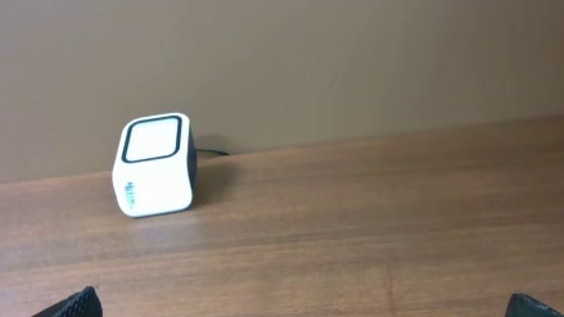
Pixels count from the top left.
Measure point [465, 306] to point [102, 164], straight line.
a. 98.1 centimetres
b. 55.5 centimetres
b
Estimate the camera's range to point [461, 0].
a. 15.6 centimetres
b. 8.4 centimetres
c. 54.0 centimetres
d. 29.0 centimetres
c
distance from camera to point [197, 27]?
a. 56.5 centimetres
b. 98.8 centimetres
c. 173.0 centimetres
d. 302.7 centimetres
a
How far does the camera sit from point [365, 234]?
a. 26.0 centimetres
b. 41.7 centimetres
b
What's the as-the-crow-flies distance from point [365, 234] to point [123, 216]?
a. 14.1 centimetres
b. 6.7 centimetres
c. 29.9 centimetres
c
